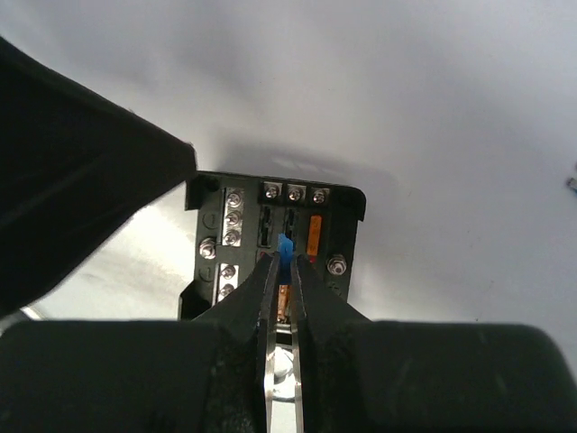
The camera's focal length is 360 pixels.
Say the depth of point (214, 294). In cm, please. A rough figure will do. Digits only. 18
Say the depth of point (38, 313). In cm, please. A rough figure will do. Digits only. 22
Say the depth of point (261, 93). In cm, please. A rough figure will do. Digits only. 19
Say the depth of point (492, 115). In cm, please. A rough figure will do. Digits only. 18
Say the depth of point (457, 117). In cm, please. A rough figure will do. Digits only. 19
